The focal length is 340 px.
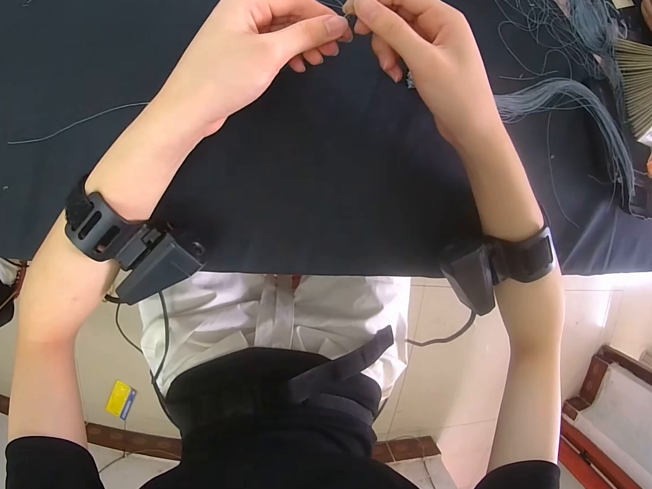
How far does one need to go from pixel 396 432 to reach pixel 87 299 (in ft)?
3.783

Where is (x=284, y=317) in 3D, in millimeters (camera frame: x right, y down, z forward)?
(-53, 95, 434)

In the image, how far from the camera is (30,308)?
0.166m

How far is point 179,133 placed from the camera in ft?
0.515

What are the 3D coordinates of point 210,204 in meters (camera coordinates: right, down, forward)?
(-0.080, -0.028, 0.230)

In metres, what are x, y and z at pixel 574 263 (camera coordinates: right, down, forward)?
(0.268, 0.019, 0.294)

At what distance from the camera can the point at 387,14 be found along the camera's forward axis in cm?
16.1

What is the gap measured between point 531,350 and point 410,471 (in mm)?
933

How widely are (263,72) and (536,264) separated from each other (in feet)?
0.725

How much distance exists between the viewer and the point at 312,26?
16.3cm

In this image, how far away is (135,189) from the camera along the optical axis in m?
0.166

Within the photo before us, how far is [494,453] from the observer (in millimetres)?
225

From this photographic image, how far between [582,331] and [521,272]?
4.014 feet

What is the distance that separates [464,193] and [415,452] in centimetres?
104.2

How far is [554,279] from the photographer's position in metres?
0.235

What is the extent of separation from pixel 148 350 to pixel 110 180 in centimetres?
36.5

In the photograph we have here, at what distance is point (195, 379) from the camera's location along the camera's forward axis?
0.384 meters

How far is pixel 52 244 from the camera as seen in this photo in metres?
0.162
